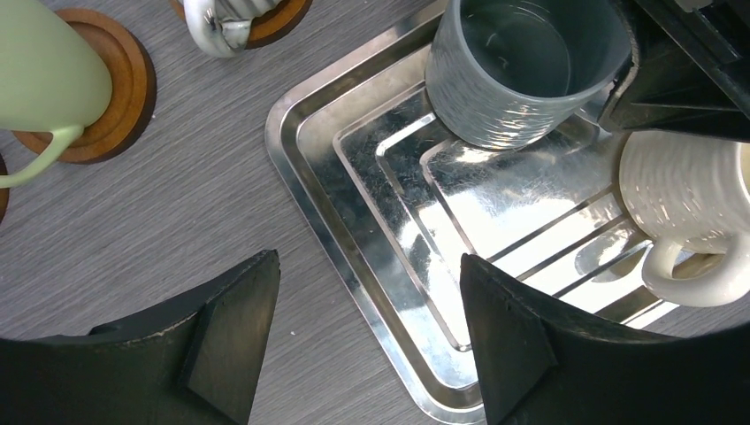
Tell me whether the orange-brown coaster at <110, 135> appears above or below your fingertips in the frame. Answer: above
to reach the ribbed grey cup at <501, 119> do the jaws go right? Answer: yes
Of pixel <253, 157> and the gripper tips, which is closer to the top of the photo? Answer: pixel <253, 157>
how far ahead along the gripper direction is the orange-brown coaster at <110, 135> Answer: 13.1 cm
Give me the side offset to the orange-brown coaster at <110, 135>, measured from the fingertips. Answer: left 18.2 cm
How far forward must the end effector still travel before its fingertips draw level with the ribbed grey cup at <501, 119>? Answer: 9.5 cm
